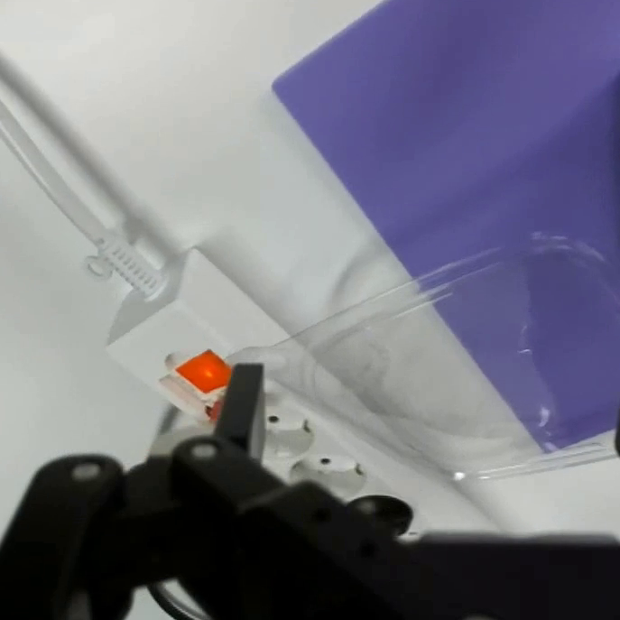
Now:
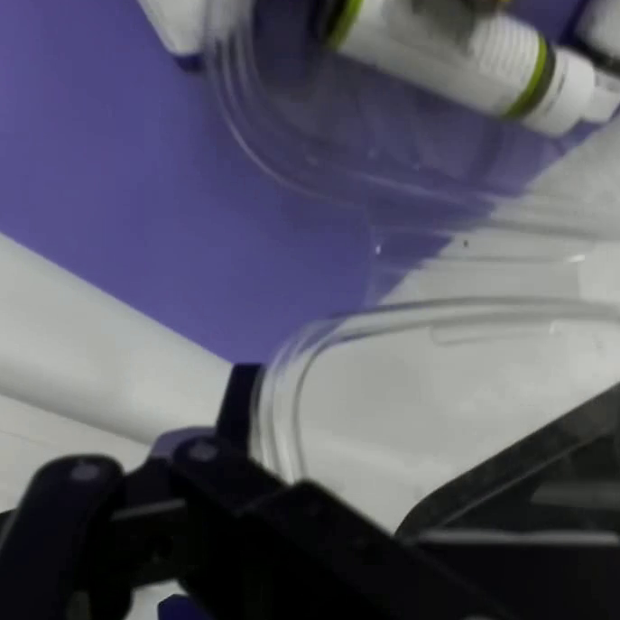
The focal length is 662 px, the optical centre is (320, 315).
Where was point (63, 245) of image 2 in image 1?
[470, 330]
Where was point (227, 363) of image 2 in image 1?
[524, 432]
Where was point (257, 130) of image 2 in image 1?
out of view
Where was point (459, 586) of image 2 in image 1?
on the gripper
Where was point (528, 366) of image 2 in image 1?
out of view
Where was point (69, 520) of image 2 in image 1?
on the gripper
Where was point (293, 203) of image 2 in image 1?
out of view
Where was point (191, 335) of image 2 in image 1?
[512, 406]
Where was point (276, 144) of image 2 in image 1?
out of view
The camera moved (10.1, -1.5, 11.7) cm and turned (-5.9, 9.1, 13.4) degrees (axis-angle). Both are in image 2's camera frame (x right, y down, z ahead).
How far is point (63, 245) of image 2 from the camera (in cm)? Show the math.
Same point in image 1: (470, 330)
Lens distortion: small
Without the rotation = (470, 330) rotated by (5.9, -9.1, -13.4) degrees = (355, 240)
Disparity in x = 355 − 63 = 292 px
Pixels from centre = 355 − 320 = 35 px
Depth = (focal length × move right − pixels from centre × move ahead) / disparity = (662 × 10.1 − 35 × 11.7) / 292 = (6686.2 − 409.5) / 292 = 6276.7 / 292 = 21.5 cm
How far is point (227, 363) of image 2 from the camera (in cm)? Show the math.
Same point in image 1: (524, 432)
Lens distortion: small
Without the rotation = (524, 432) rotated by (5.9, -9.1, -13.4) degrees = (425, 324)
Disparity in x = 425 − 227 = 198 px
Pixels from centre = 425 − 320 = 105 px
Depth = (focal length × move right − pixels from centre × move ahead) / disparity = (662 × 10.1 − 105 × 11.7) / 198 = (6686.2 − 1228.5) / 198 = 5457.7 / 198 = 27.6 cm
